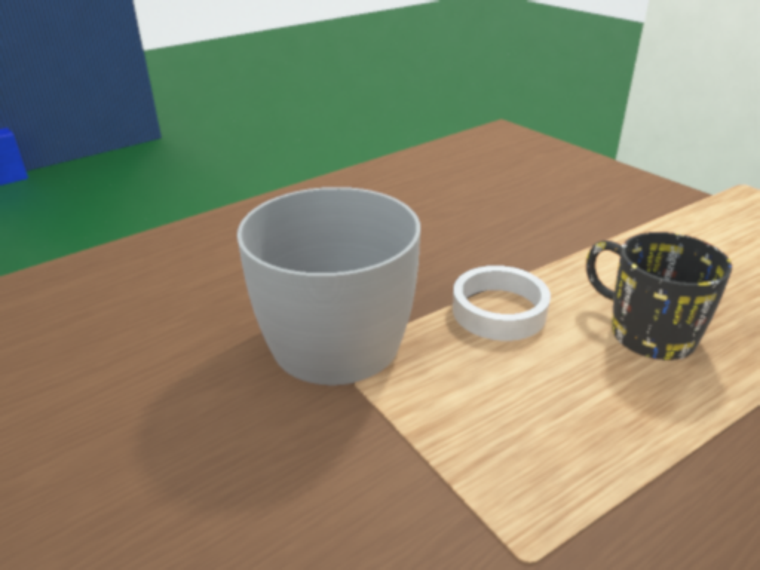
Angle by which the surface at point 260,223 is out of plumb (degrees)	1
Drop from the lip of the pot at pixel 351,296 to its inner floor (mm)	119
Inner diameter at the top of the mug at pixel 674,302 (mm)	84
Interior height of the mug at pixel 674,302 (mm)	82
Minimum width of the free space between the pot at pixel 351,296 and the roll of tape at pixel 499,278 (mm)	52
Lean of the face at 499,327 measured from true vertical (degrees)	1
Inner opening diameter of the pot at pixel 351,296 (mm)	143
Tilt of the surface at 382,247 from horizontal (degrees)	84
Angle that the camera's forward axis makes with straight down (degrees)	56
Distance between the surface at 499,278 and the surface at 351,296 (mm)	228
